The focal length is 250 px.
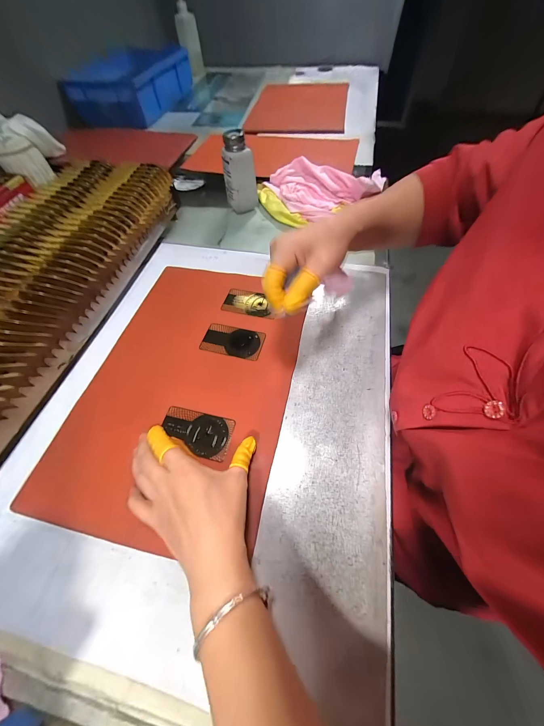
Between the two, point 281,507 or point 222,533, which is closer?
point 222,533

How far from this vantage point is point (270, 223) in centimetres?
52.8

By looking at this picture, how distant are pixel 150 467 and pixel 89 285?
27.6cm

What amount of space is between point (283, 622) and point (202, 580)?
0.322 feet

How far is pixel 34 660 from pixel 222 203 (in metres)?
0.74

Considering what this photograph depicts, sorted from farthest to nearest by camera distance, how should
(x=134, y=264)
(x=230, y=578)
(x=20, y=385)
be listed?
(x=134, y=264)
(x=20, y=385)
(x=230, y=578)

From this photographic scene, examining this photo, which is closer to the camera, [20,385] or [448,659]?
[20,385]

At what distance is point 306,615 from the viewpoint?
21.7 cm

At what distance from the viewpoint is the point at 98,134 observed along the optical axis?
73.7 cm

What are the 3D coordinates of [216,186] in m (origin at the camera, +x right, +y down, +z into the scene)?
(-0.143, -0.450, 0.649)

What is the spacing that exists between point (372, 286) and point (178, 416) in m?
0.36

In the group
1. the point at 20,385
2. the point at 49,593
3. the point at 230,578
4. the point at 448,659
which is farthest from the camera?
the point at 448,659

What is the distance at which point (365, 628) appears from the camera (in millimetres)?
212

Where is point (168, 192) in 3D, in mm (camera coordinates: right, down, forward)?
(-198, -326, 487)

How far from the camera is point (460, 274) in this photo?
20.8 centimetres

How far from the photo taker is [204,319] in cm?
39.6

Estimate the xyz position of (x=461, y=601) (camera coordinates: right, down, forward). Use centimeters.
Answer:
(22.4, 28.1, 30.0)

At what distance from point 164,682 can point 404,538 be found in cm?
27.3

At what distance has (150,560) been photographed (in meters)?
0.24

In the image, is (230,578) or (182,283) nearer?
(230,578)

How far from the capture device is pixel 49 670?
0.21 meters

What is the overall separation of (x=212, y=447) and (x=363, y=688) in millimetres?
227

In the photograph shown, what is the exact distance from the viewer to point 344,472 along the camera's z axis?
275 mm
